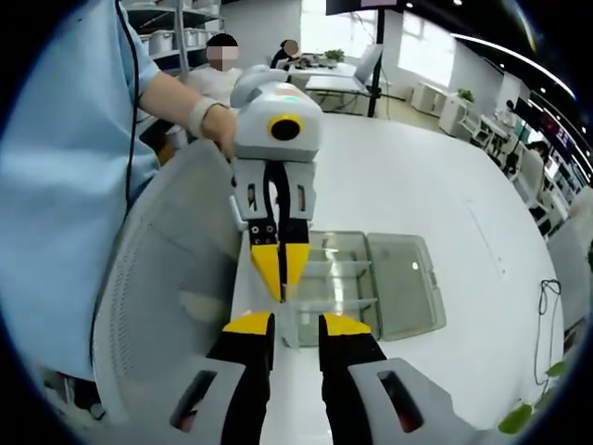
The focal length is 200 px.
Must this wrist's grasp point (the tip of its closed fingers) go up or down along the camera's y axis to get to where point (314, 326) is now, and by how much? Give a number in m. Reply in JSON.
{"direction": "down", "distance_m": 0.074}

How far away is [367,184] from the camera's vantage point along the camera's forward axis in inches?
16.62

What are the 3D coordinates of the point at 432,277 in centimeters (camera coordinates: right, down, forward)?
(21.4, 8.0, 24.9)

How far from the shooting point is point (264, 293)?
274 mm

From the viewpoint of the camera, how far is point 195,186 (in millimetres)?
287

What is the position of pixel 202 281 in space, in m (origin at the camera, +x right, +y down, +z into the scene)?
(-0.151, 0.086, 0.280)

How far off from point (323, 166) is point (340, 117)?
37.7 cm

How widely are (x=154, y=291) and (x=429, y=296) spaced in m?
0.390

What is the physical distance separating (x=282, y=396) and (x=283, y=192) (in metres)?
0.250

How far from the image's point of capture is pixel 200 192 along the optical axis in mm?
296

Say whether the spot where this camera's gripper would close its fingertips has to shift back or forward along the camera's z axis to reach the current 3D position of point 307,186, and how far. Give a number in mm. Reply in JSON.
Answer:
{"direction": "forward", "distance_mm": 54}

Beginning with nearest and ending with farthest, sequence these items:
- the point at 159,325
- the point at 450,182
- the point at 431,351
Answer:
the point at 159,325, the point at 431,351, the point at 450,182

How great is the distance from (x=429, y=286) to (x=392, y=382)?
0.266m

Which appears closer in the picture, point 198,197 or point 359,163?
point 198,197

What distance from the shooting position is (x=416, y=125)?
2549 mm

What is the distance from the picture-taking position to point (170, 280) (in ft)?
0.751

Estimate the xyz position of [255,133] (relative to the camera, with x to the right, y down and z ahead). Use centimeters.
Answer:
(-3.3, -7.4, 14.1)

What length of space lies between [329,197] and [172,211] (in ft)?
0.957

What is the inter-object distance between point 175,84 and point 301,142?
0.287 meters

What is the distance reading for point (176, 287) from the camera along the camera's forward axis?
23.6 centimetres

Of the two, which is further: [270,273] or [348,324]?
[270,273]

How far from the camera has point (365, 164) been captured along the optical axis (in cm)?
47.2

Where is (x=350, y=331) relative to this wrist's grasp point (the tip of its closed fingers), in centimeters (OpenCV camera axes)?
(2.2, -1.2, -4.4)

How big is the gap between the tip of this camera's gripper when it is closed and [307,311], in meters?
0.142

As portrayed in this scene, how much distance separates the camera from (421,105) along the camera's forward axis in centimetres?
302.0

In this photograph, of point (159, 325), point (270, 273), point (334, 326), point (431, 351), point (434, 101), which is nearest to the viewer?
point (334, 326)

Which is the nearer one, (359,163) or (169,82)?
(169,82)
